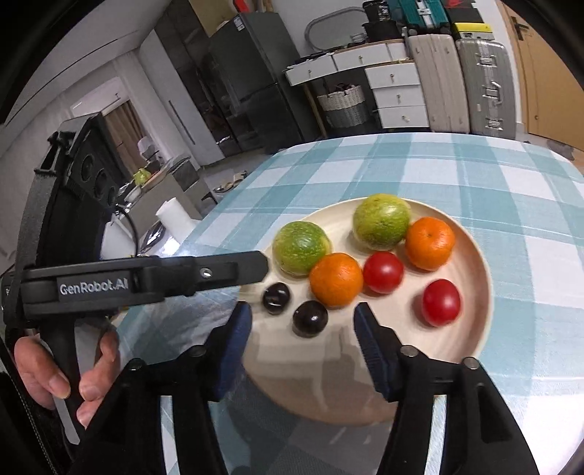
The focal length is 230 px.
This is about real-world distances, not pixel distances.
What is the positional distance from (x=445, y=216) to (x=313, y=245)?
0.114m

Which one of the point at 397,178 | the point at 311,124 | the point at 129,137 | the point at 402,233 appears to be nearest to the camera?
the point at 402,233

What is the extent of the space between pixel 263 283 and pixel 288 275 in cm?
2.5

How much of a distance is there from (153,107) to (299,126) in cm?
230.5

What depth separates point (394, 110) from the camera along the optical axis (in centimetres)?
121.3

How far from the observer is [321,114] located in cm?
166.6

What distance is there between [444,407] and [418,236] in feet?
0.397

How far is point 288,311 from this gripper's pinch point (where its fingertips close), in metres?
0.059

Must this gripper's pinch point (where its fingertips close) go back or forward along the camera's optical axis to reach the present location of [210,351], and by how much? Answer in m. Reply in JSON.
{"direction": "back", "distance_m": 0.052}

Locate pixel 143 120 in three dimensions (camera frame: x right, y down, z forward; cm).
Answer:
(-218.4, -182.3, 208.7)

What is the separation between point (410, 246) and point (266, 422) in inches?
6.60

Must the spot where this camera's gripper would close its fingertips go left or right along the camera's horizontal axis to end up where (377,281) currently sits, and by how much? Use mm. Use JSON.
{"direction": "right", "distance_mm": 51}

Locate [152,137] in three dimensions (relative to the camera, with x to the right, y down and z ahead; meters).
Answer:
(-2.109, -1.627, 2.309)

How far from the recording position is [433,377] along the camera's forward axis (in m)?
0.063

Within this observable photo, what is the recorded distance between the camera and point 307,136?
1.778 m

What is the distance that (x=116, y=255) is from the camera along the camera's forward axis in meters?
0.596

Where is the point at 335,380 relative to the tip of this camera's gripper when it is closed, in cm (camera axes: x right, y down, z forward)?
(2.1, 4.9, 0.3)

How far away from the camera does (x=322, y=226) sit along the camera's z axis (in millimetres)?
230

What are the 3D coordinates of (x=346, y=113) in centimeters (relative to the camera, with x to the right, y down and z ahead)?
(32.1, -101.8, 139.0)

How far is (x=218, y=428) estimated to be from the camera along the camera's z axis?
0.425 ft

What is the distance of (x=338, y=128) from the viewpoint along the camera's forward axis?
1534mm

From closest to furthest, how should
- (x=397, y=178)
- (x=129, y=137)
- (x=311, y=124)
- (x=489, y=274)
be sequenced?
(x=489, y=274), (x=397, y=178), (x=311, y=124), (x=129, y=137)

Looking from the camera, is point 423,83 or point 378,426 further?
point 423,83

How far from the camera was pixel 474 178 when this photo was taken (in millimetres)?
213

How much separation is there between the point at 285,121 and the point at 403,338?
6.444ft

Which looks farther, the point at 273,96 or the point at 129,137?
the point at 129,137

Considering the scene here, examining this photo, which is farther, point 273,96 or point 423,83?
point 273,96
